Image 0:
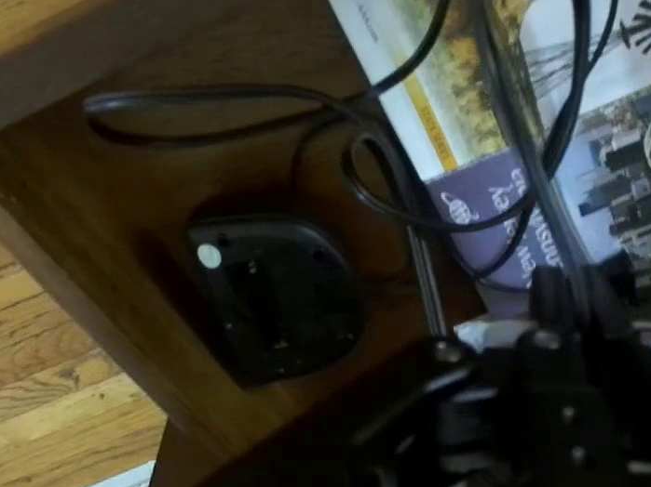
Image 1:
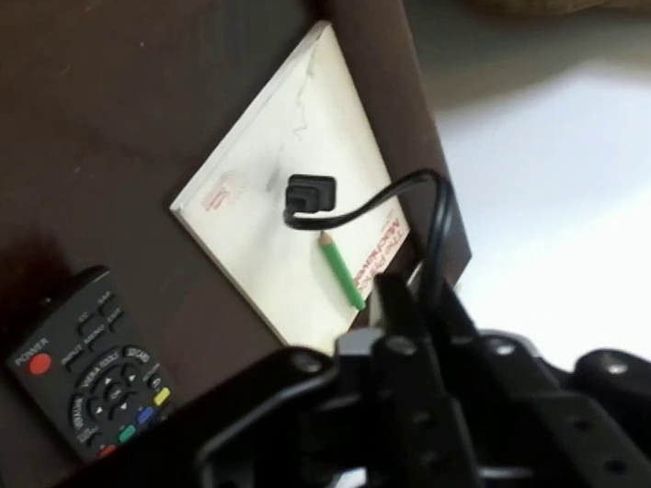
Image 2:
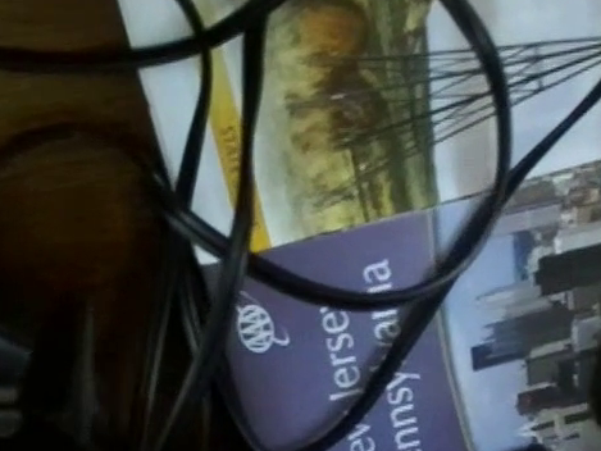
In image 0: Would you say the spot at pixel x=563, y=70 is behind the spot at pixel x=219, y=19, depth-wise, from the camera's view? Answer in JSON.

{"value": true}

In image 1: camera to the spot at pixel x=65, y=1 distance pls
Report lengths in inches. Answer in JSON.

{"value_in": 8.8}

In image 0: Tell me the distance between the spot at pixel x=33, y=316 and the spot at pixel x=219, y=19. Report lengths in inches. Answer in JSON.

{"value_in": 32.7}

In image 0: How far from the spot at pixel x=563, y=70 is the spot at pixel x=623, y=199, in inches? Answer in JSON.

{"value_in": 3.0}

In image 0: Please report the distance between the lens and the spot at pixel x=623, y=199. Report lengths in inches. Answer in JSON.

{"value_in": 12.7}

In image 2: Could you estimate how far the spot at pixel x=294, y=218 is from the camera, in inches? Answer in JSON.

{"value_in": 9.4}

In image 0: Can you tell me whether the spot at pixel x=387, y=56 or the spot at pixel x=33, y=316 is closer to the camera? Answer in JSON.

{"value": "spot at pixel x=387, y=56"}

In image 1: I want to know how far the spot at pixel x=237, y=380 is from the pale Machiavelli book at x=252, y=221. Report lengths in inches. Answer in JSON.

{"value_in": 9.0}

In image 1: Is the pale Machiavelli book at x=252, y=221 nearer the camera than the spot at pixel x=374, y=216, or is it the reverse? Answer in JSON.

{"value": "pale Machiavelli book at x=252, y=221"}

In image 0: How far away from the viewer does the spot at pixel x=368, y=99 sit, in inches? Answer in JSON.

{"value_in": 12.1}

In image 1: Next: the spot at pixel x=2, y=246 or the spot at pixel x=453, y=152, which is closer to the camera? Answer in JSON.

{"value": "spot at pixel x=2, y=246"}

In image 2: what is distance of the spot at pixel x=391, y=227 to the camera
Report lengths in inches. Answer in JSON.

{"value_in": 9.6}

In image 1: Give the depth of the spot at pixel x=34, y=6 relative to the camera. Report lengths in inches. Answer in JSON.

{"value_in": 8.4}

